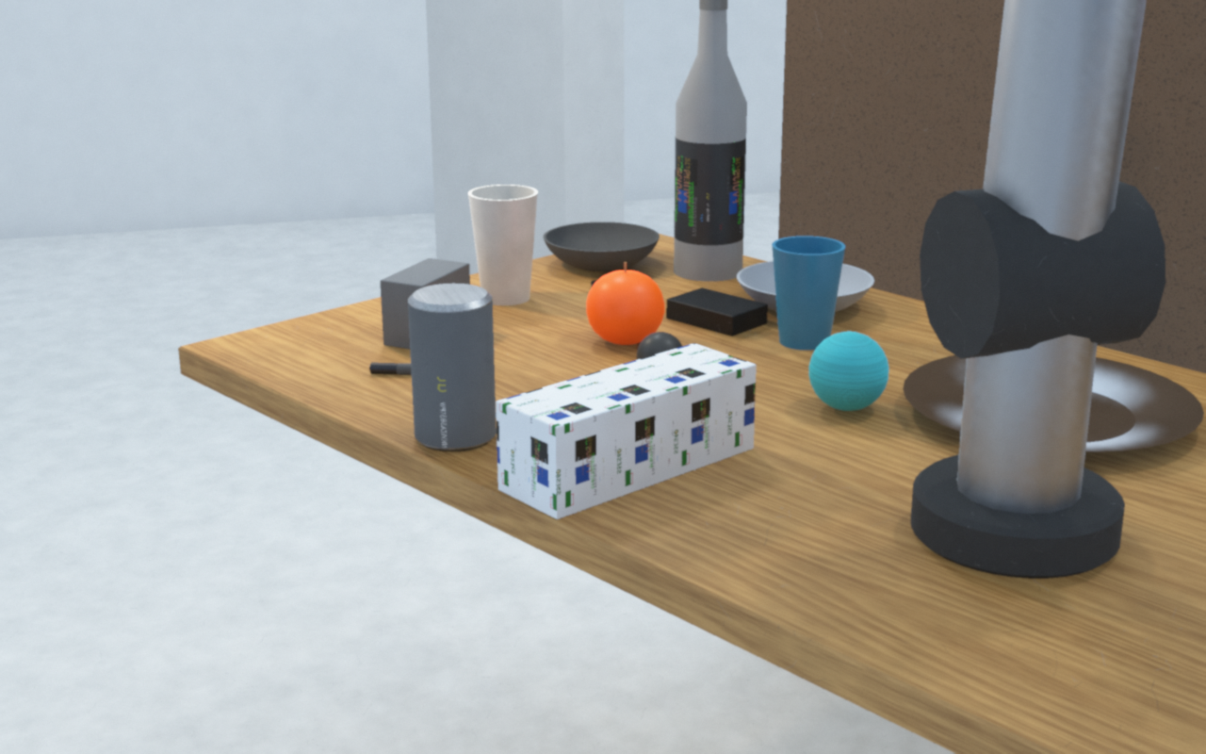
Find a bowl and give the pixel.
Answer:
(601,240)

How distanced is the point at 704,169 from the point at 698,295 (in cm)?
16.0

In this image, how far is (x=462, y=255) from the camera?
139.87 inches

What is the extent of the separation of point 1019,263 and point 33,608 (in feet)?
6.025

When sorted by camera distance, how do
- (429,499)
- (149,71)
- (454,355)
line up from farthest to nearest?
(149,71) → (429,499) → (454,355)

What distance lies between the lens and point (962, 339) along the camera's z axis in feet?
3.315

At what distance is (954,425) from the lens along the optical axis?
1240 mm

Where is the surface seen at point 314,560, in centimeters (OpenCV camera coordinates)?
(-46.4, 29.5, 250.3)

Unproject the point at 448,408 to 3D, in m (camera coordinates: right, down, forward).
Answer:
(-0.120, 0.025, 1.216)

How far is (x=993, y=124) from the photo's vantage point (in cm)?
98.2

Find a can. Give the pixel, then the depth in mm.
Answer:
[452, 367], 1205 mm

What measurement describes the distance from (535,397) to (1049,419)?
0.365 meters

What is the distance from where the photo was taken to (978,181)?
5.998ft

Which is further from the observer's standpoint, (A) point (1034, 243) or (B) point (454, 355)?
(B) point (454, 355)

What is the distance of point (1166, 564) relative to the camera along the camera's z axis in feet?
3.427

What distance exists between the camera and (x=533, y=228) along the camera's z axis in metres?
1.590

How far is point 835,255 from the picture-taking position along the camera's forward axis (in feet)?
4.693

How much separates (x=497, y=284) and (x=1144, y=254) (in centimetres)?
75.7

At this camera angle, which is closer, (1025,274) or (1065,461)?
(1025,274)
